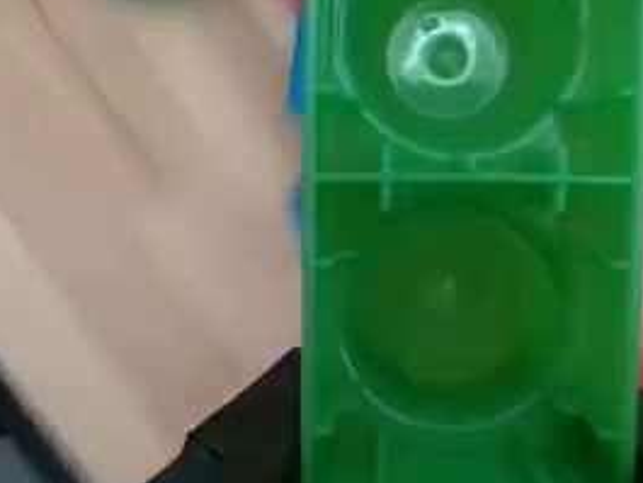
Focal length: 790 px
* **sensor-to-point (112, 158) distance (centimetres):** 33.3
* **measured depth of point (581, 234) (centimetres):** 7.6
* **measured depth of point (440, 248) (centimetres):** 8.3
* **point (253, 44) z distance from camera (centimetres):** 31.4
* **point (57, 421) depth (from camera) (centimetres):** 36.3
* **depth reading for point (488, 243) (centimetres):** 8.2
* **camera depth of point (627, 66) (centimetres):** 7.1
